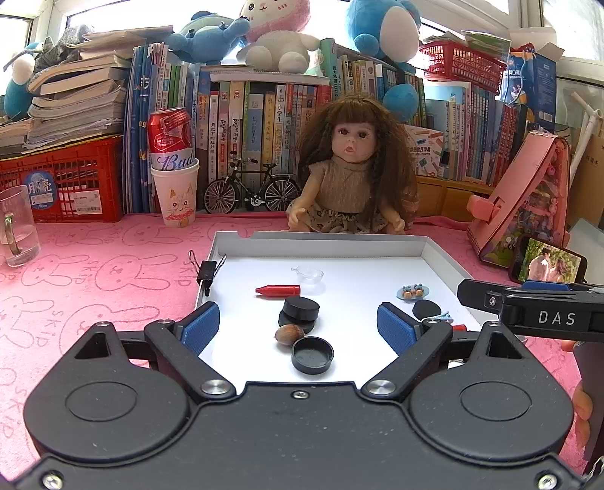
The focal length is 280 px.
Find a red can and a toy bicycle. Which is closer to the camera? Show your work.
Red can: at (168, 128), depth: about 34.1 cm
Toy bicycle: at (279, 189), depth: about 49.6 cm
Comparison: 34.1 < 49.6
Closer: red can
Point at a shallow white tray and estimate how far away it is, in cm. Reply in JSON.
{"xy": [365, 269], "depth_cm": 35.8}
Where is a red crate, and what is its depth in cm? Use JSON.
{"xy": [452, 60], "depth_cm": 46.8}
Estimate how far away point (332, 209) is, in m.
0.444
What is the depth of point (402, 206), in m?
0.460
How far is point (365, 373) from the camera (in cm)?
21.1
